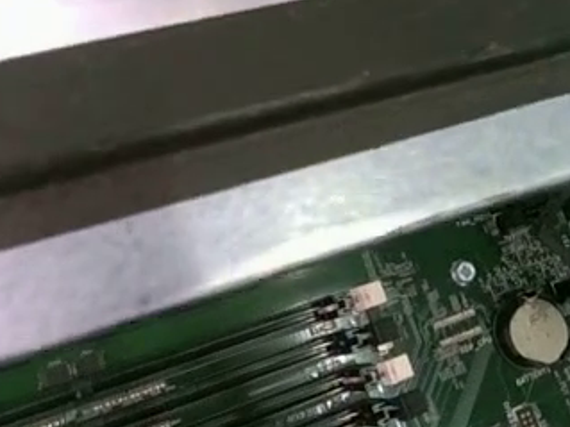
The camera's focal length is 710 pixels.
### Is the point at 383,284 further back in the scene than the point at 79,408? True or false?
True

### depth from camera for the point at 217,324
Roughly 19 cm

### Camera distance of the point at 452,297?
Roughly 22 cm

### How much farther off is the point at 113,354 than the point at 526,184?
Roughly 13 cm

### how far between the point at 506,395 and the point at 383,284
Roughly 5 cm

